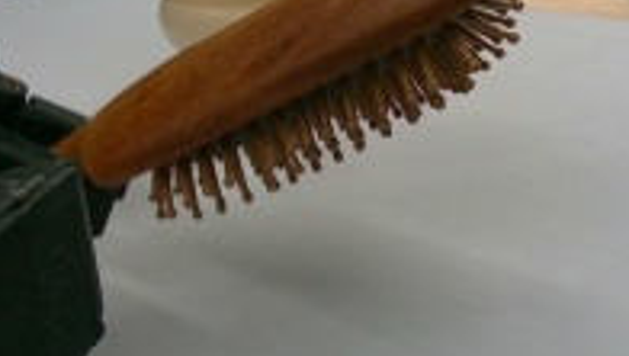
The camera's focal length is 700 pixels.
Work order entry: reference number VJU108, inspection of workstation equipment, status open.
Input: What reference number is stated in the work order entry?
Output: VJU108
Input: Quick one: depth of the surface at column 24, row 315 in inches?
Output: approximately 3.0 inches
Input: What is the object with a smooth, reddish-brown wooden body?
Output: A hairbrush
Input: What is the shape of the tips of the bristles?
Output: Rounded, like small balls
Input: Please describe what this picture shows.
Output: A wooden hairbrush with brown bristles is held at an angle by a dark gripper above a plain, pale surface.
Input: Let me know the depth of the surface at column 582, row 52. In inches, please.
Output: approximately 15.4 inches
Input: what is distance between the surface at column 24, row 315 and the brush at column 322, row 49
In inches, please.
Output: approximately 4.1 inches
